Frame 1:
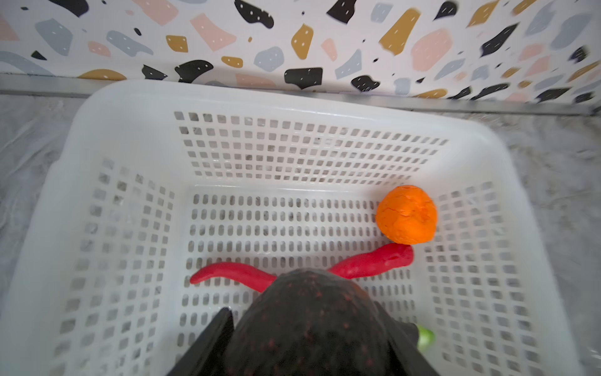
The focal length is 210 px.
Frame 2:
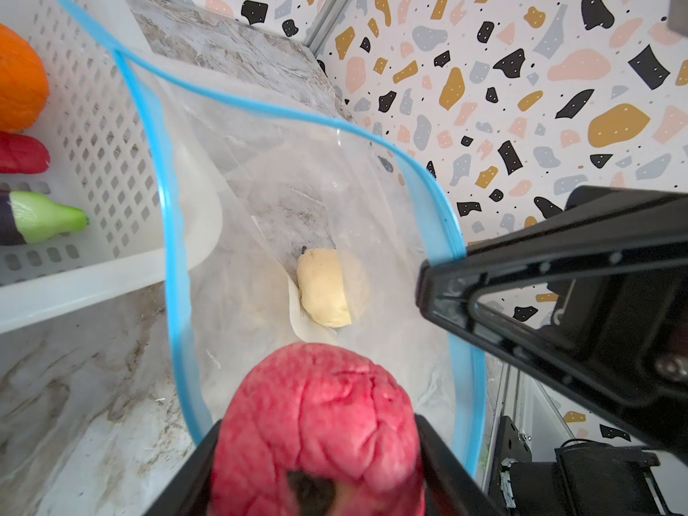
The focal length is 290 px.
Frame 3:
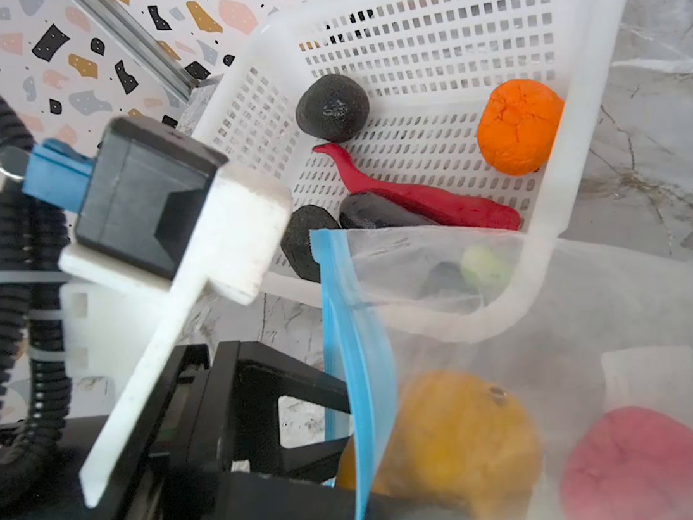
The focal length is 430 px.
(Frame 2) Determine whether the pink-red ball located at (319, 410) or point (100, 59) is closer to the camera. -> The pink-red ball located at (319, 410)
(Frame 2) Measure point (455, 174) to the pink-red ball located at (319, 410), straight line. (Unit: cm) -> 62.7cm
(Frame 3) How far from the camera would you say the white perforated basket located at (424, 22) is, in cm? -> 36.4cm
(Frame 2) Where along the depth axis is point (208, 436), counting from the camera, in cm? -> 6.9cm
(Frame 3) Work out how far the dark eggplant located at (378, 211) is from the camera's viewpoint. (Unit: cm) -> 34.3cm
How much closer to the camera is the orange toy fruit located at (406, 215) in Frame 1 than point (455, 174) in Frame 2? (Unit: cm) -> 40.3cm
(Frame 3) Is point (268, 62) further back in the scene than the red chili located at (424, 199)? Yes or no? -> Yes
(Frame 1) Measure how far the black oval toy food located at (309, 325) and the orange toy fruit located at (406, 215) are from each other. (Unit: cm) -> 19.1cm
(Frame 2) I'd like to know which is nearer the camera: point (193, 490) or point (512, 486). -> Point (193, 490)
